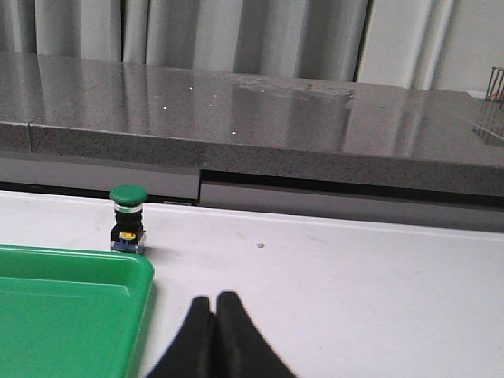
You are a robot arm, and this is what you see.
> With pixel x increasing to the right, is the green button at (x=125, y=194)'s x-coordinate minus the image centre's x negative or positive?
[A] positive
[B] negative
[B]
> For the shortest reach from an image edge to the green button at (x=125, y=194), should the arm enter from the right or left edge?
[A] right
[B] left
[B]
